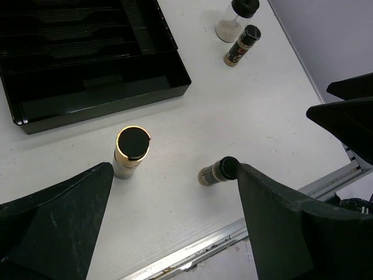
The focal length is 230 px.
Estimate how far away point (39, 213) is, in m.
0.076
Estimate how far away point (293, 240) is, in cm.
7.3
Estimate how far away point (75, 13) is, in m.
0.472
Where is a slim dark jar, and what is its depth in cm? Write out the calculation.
Position in the image: (216, 172)
Edges: (216, 161), (221, 181)
Span in pixels = √((221 − 216)² + (181 − 161)²) = 21 px
Physical span ≈ 3.5 cm
Distance = focal length × physical span ÷ span in pixels = 230 × 3.5 ÷ 21 = 38.3 cm
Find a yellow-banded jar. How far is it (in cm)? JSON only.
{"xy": [130, 152], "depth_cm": 27.2}
